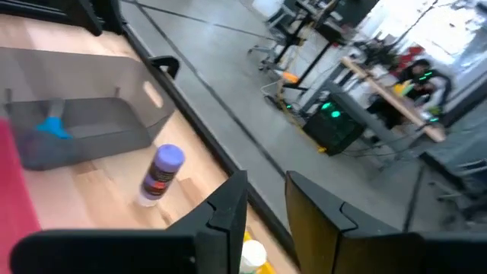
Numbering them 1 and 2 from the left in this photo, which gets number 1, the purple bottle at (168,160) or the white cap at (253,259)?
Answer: The purple bottle.
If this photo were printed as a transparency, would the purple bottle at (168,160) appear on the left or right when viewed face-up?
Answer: Left.
